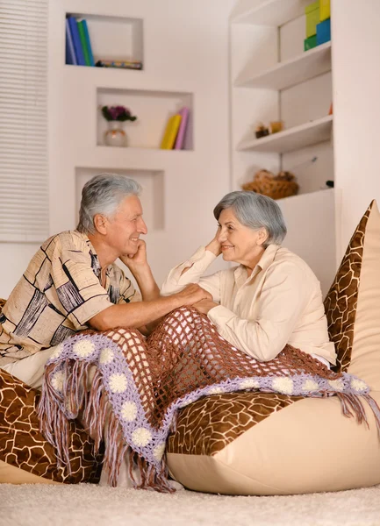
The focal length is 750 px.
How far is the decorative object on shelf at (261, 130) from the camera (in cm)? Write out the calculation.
Edges: (254, 132), (269, 132)
True span ≈ 9.6 cm
Apparent span = 269 - 254 = 15 px
Depth = focal length × true span / apparent span = 750 × 9.6 / 15 = 480.0 cm
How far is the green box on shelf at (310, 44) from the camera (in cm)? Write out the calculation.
Edges: (315, 34), (304, 51)
True span ≈ 11.1 cm
Apparent span = √((315 - 304)² + (51 - 34)²) = 20 px
Depth = focal length × true span / apparent span = 750 × 11.1 / 20 = 416.2 cm
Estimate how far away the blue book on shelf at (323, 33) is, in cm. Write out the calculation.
Edges: (323, 20), (324, 43)
True span ≈ 12.4 cm
Apparent span = √((324 - 323)² + (43 - 20)²) = 23 px
Depth = focal length × true span / apparent span = 750 × 12.4 / 23 = 404.3 cm
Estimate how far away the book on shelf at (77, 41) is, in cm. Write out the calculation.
Edges: (70, 16), (82, 65)
True span ≈ 31.7 cm
Apparent span = √((82 - 70)² + (65 - 16)²) = 50 px
Depth = focal length × true span / apparent span = 750 × 31.7 / 50 = 475.5 cm
